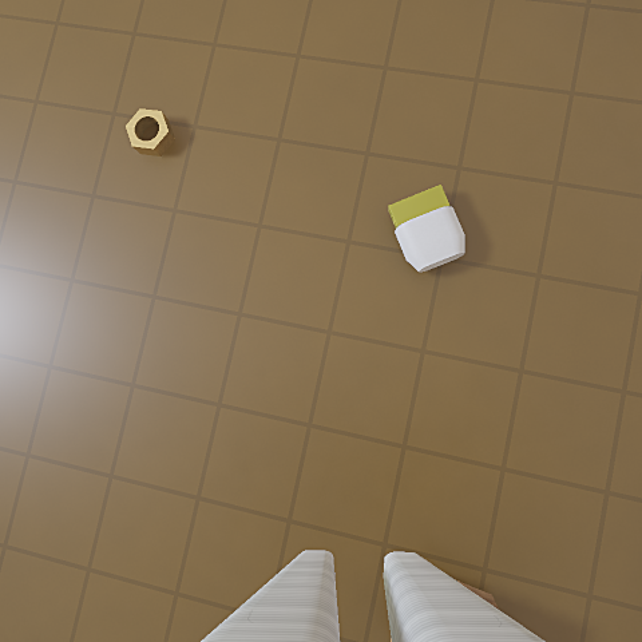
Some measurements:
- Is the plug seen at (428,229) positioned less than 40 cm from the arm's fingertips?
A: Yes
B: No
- A
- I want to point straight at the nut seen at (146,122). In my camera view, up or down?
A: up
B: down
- A
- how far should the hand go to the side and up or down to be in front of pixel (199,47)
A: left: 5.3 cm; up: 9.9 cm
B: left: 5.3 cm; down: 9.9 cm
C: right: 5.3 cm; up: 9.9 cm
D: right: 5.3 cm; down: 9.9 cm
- A
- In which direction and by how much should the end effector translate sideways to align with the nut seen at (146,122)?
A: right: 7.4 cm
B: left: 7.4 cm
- B
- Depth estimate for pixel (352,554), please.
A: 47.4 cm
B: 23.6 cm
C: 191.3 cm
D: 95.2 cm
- B
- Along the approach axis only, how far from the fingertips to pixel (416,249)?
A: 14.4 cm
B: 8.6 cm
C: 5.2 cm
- A
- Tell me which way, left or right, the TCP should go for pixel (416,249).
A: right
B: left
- A
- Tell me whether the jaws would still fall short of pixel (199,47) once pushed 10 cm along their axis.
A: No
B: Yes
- B
